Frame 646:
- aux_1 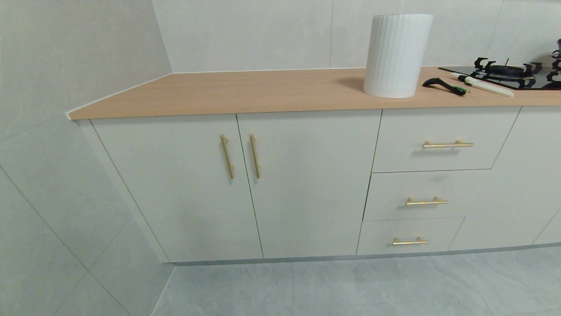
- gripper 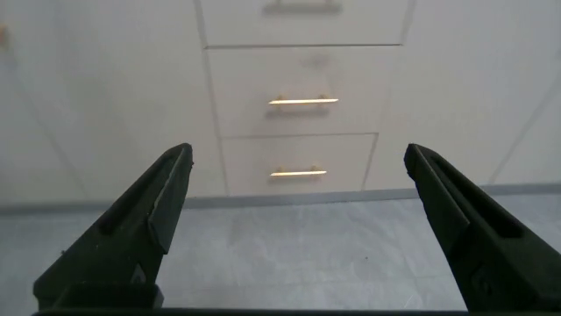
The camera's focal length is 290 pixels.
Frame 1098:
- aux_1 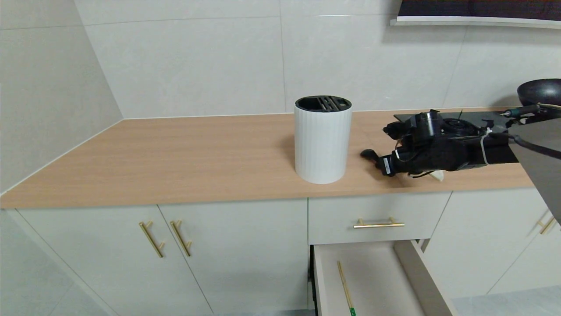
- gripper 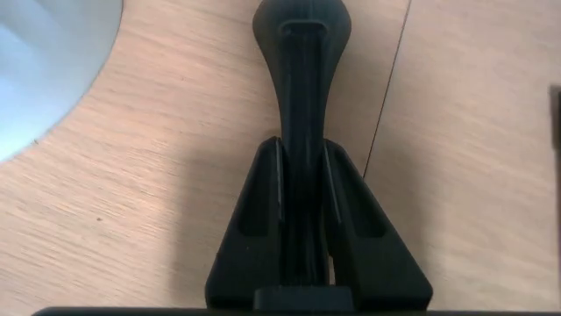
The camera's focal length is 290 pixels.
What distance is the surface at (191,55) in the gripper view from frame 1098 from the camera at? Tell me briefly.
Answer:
139 millimetres or so.
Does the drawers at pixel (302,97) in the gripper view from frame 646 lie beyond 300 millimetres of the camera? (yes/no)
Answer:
Yes.
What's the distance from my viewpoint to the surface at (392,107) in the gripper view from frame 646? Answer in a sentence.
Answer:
I'd estimate 628 millimetres.
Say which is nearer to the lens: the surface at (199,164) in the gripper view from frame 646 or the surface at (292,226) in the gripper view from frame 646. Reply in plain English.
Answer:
Going with the surface at (199,164) in the gripper view from frame 646.
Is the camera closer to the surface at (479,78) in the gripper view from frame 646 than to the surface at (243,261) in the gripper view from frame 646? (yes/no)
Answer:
Yes.
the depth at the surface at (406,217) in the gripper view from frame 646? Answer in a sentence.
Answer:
I'd estimate 844 millimetres.
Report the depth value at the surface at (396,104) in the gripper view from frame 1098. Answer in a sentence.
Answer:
It's roughly 147 millimetres from the lens.
